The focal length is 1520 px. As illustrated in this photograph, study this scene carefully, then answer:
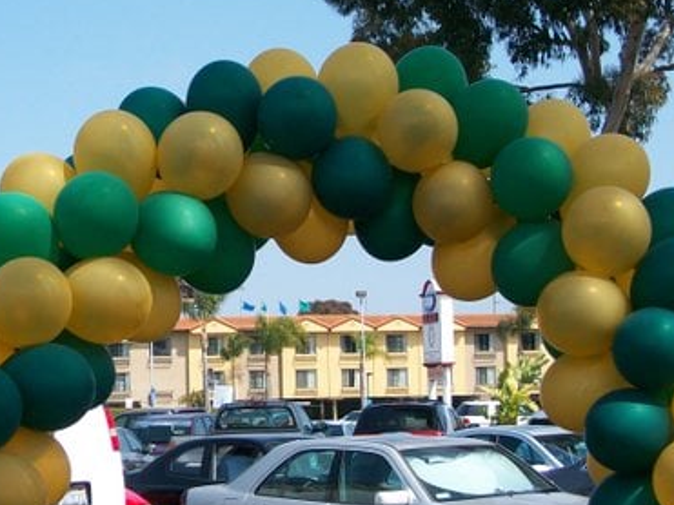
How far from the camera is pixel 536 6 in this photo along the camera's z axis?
19.4 m

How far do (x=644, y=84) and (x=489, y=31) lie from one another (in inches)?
130

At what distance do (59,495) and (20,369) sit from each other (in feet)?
1.77

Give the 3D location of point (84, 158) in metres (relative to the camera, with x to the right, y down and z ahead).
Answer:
(-0.90, -0.33, 5.38)

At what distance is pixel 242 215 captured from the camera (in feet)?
18.3

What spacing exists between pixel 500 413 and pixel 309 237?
27316 millimetres

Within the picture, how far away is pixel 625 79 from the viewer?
69.3 ft

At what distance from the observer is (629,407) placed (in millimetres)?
5219

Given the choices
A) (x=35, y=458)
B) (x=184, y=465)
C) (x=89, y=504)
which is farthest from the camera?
(x=184, y=465)

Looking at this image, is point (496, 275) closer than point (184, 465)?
Yes

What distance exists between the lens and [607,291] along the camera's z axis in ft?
17.5

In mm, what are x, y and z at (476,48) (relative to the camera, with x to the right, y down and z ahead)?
(1801, -2636, 19906)

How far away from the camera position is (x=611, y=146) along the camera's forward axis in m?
5.60

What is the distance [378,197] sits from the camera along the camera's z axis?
18.5ft

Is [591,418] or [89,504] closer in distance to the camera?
[591,418]

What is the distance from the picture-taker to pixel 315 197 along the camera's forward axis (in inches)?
226

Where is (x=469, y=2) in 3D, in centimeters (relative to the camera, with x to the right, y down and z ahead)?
(168, -318, 1966)

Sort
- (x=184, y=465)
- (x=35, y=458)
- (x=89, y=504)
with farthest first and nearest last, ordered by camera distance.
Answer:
(x=184, y=465)
(x=89, y=504)
(x=35, y=458)

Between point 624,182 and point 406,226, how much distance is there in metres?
0.81

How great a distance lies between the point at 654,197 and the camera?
221 inches

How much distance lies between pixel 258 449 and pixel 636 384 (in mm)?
11324

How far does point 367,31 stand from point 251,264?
56.0 ft

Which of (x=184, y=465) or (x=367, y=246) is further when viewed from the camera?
(x=184, y=465)
